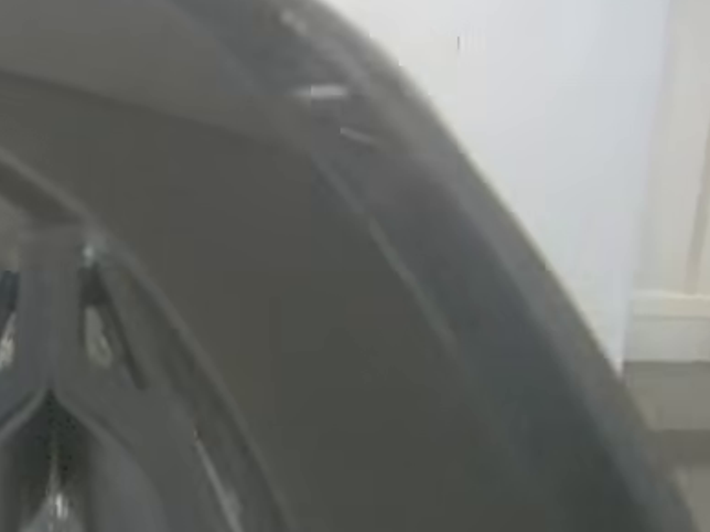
How far away from the viewer does pixel 670,280 sit? Measure in metres. Format: JSON Answer: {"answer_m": 1.63}
How far away from the viewer does pixel 573,176 sit? Measure in metres. Format: JSON Answer: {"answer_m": 0.51}
How far away from the viewer does pixel 601,79 sit? Measure in metres. Format: JSON Answer: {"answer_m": 0.50}
How far away from the viewer does pixel 703,6 sit? Measure in metres. Format: JSON Answer: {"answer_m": 1.45}
How far away from the viewer does pixel 458,101 sit? Measure in metres. Format: JSON Answer: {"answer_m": 0.48}
How far away from the viewer does pixel 677,404 sit? Measure in metres. Format: JSON Answer: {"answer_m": 1.60}
How far off is pixel 692,260 from whoever took this picture? Measure in metres. Format: JSON Answer: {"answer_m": 1.60}
